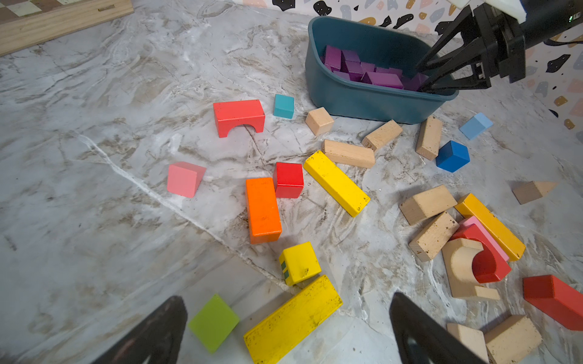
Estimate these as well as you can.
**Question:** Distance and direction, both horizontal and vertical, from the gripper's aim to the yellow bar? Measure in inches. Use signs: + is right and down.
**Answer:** (0.2, 3.3)

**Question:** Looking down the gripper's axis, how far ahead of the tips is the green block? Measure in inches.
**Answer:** 1.6

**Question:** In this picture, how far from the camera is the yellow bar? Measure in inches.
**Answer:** 6.9

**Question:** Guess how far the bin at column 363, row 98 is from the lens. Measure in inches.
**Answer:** 11.6

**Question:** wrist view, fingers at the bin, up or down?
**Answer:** up

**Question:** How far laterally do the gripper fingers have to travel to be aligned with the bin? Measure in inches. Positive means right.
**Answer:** 4.2

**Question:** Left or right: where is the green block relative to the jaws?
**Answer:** left

